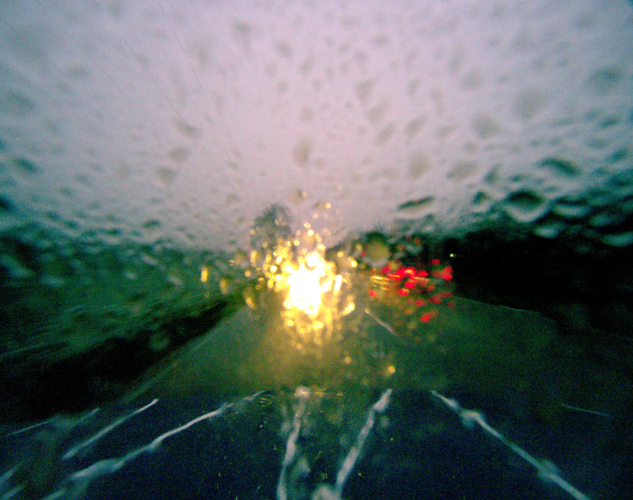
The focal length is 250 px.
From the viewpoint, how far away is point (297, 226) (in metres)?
43.4

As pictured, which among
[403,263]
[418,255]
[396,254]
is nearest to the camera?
[418,255]

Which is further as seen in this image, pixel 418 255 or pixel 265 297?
pixel 418 255

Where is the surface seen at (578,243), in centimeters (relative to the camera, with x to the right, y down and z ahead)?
(973, -21, 978)

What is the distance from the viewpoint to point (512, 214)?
16.9 meters

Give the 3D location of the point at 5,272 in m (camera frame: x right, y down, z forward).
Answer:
(-5.18, 0.37, 3.94)

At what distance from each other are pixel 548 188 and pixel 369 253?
24898mm

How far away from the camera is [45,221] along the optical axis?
4.59m

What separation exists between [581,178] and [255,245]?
37074 mm

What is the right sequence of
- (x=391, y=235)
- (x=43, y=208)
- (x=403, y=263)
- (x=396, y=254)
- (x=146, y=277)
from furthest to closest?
(x=146, y=277), (x=391, y=235), (x=396, y=254), (x=403, y=263), (x=43, y=208)

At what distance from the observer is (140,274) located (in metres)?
76.0

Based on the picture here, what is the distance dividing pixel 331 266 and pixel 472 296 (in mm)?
57938

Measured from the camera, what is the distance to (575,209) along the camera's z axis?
10.4m

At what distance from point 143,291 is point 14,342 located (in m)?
32.9

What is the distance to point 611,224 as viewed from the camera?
863 cm

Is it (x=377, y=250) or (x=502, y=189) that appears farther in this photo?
(x=377, y=250)

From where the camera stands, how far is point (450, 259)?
18758mm

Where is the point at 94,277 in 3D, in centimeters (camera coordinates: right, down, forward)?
(-5837, 711, 6296)

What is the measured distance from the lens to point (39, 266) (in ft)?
14.3

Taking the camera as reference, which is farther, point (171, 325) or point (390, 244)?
point (390, 244)

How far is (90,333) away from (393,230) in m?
33.9

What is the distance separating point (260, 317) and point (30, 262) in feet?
16.5

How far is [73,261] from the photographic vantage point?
4.98 metres
